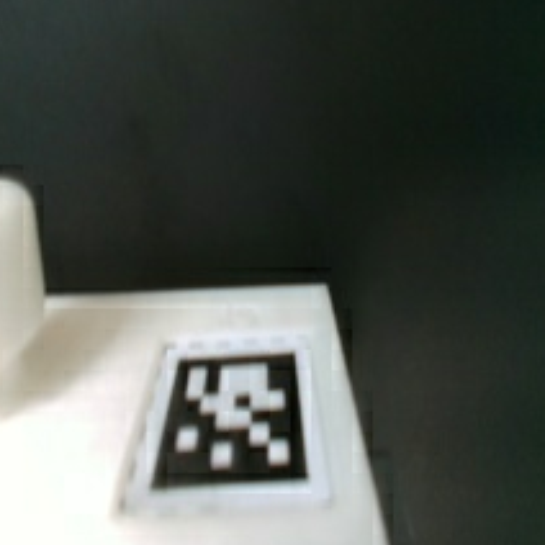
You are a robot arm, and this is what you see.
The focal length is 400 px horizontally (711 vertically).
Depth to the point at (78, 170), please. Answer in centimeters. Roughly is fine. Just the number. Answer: 9
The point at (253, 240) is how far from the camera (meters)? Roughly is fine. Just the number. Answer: 0.10
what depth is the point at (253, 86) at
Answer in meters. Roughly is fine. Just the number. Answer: 0.09
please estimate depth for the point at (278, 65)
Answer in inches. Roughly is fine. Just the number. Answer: 3
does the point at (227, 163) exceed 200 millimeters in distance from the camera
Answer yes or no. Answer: No.
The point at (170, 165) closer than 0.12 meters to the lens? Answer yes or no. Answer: Yes.
